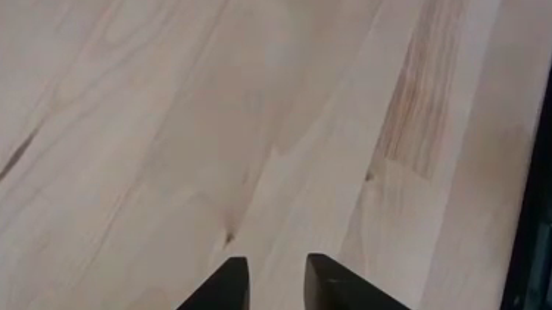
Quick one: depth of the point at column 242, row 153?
8.2 inches, roughly.

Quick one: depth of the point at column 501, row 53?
11.9 inches, roughly.

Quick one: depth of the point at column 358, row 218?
8.9 inches, roughly.

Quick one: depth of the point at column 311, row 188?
8.6 inches, roughly.

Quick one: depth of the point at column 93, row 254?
6.7 inches, roughly.

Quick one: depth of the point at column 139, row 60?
7.9 inches, roughly.

